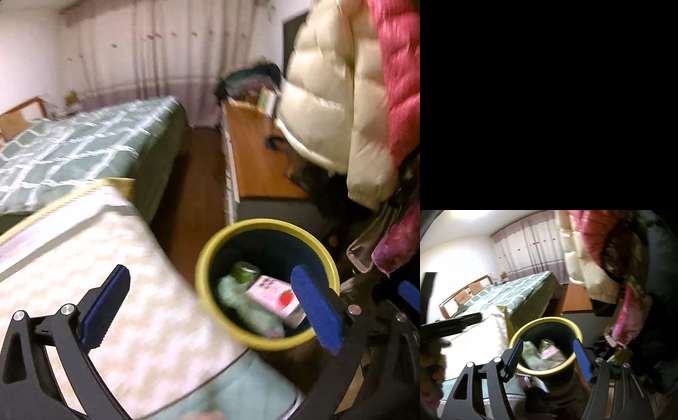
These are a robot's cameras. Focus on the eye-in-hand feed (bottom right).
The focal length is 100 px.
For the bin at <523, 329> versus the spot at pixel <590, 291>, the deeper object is the bin at <523, 329>.
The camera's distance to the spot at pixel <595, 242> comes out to 13.8 cm.
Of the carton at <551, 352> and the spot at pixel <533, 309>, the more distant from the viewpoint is the spot at pixel <533, 309>.
